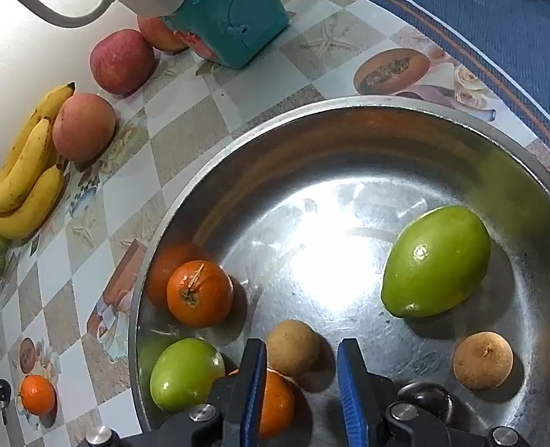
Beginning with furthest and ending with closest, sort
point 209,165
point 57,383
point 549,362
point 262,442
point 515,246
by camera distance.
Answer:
point 57,383 > point 209,165 > point 262,442 > point 515,246 > point 549,362

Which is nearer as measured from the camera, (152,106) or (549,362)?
(549,362)

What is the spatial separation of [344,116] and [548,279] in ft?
0.407

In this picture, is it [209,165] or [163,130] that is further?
[163,130]

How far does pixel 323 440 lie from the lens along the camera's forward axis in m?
0.140

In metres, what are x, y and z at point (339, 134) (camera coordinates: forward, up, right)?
(0.172, 0.047, 0.033)

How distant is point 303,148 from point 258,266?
0.230ft

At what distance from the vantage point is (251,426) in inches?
3.00

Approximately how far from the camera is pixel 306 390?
154 millimetres

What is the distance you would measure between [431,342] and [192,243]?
0.457 feet

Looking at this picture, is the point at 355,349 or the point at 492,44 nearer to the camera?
the point at 355,349

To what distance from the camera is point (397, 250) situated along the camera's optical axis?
0.130 metres

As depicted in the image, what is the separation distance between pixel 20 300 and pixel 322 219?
37.8cm

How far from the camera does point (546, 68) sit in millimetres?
149

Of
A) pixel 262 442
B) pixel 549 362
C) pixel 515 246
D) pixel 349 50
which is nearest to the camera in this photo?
pixel 549 362

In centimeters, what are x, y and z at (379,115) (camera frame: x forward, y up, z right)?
(15.5, 5.4, 5.0)

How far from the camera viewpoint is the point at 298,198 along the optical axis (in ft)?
0.627

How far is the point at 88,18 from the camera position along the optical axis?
16.1 cm

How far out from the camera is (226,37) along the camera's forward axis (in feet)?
0.763

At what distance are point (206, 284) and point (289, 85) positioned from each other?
0.492ft

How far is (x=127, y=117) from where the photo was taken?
32.3 centimetres

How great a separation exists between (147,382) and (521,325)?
195 mm

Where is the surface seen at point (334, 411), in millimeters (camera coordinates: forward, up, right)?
(144, -90, 28)
